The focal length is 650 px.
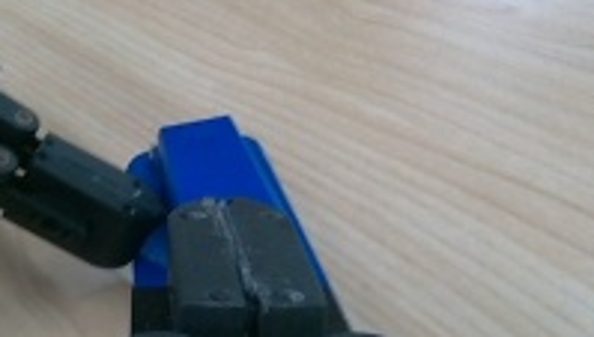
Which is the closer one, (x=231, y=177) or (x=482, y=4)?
(x=231, y=177)

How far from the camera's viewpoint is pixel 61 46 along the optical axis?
29.1 cm

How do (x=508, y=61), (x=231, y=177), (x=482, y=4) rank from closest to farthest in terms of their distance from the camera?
(x=231, y=177)
(x=508, y=61)
(x=482, y=4)

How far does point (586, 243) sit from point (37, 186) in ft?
0.536

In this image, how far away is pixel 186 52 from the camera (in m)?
0.287

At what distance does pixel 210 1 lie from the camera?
12.60 inches

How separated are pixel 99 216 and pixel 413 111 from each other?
0.135 m

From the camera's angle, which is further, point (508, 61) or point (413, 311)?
point (508, 61)

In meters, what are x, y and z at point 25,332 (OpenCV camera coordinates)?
(-0.080, 0.049, 0.179)

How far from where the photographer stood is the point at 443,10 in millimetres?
313

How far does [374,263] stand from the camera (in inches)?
8.06

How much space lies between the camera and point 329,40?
29.6cm

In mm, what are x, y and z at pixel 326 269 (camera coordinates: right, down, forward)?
(8, 31, 202)

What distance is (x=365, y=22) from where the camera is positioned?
0.306m

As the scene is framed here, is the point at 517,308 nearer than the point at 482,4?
Yes

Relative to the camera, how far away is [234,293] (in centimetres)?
7.8

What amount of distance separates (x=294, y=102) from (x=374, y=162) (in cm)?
4.4

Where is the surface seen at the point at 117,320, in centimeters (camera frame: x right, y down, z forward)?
(-5.3, 4.5, 18.4)

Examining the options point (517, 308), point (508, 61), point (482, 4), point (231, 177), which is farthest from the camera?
point (482, 4)

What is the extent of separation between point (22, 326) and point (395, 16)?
21.2 centimetres

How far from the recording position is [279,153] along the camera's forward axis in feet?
0.790

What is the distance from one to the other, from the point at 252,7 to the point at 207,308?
25.7cm

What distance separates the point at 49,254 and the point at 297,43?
0.147 m
